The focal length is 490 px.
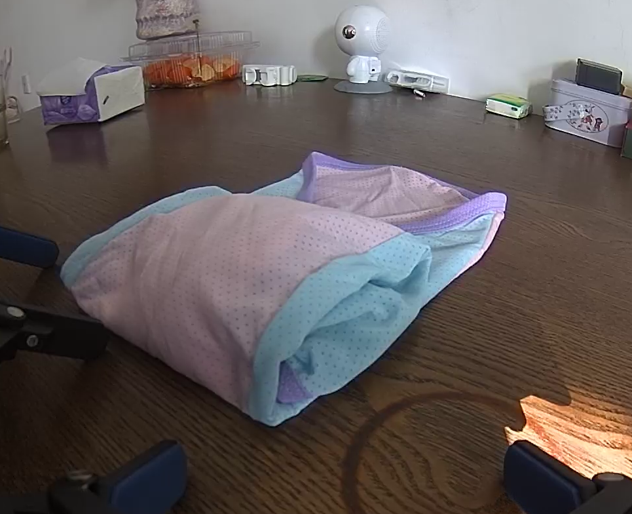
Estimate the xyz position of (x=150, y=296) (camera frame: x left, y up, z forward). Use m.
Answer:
(0.063, -0.014, 0.177)

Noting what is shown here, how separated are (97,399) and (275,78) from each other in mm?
662

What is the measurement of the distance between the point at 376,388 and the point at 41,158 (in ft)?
1.676

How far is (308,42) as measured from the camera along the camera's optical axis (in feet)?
2.662

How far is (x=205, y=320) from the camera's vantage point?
0.522 feet

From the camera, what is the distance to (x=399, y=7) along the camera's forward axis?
69.6 centimetres

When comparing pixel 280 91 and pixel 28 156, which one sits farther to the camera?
pixel 280 91

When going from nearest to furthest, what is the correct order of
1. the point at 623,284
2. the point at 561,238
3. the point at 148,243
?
the point at 148,243, the point at 623,284, the point at 561,238

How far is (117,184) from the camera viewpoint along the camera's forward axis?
15.42 inches

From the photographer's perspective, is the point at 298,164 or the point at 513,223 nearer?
the point at 513,223

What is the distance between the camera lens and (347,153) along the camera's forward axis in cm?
42.9

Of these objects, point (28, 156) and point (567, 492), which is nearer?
point (567, 492)

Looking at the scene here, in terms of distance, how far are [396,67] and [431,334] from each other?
0.628 m

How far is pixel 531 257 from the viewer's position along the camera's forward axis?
0.263 meters

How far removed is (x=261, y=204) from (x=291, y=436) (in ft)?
0.272

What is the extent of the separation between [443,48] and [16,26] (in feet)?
6.021

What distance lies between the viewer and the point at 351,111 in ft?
1.887

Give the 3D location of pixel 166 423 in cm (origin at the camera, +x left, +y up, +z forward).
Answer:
(5.6, -6.0, 16.6)

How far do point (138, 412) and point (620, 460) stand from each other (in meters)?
0.182

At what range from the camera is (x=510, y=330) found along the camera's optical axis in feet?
0.676

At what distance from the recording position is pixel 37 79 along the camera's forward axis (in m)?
1.599

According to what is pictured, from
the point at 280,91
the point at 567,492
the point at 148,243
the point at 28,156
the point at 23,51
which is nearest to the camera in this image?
the point at 567,492

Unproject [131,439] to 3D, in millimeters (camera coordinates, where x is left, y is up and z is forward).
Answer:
(68, -64, 160)
